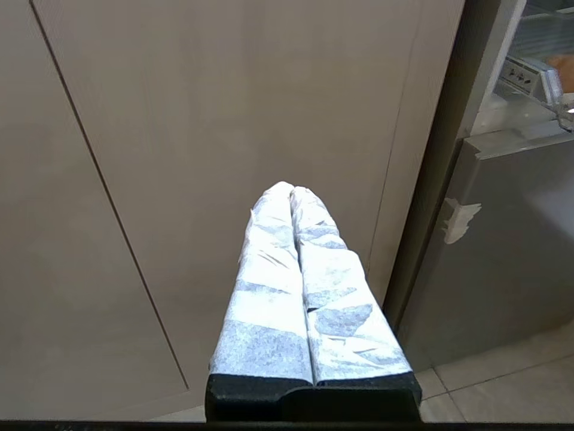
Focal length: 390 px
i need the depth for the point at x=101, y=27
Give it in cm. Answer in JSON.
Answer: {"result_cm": 39.7}
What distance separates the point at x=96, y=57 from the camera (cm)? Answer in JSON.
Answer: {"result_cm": 41.5}
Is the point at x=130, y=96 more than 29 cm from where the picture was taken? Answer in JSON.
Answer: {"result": true}
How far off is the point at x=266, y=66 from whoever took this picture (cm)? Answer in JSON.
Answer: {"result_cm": 48.9}
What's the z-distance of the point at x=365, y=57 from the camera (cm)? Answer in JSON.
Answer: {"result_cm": 52.3}
